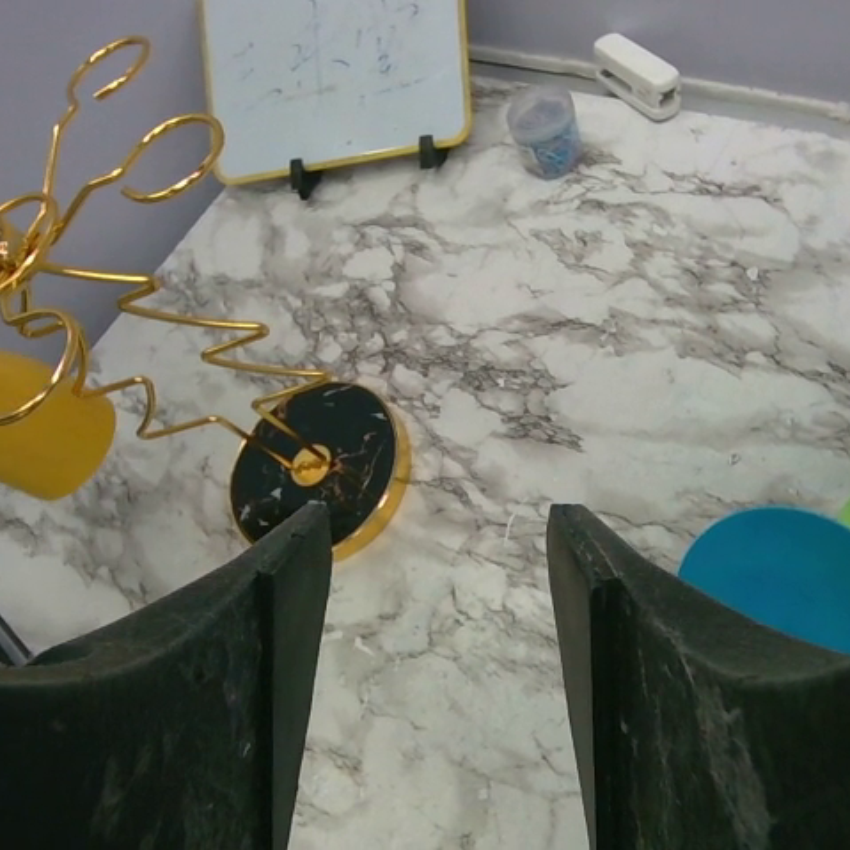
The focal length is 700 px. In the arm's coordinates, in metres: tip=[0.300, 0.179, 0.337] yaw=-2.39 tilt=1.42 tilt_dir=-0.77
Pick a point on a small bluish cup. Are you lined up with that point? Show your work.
Small bluish cup: pixel (794, 568)
Spot straight below the gripper: (637, 717)
Offset right in the picture ≈ 0.087 m
Offset up in the picture ≈ 0.032 m
Picture right, in the arm's axes = (cos(yaw), sin(yaw)) = (cos(-2.39), sin(-2.39)) = (-0.731, -0.683)
Picture up, in the arm's axes = (-sin(yaw), cos(yaw)) = (0.683, -0.731)
Move = offset right × picture right + offset up × picture up = 0.087 × (-0.731, -0.683) + 0.032 × (0.683, -0.731) = (-0.042, -0.083) m
Goal = tip + move = (0.300, 0.179) + (-0.042, -0.083) = (0.258, 0.096) m
Length of the move = √((-0.042)² + (-0.083)²) = 0.093 m
Lined up (within 0.02 m)? 0.093 ≥ 0.02, so no
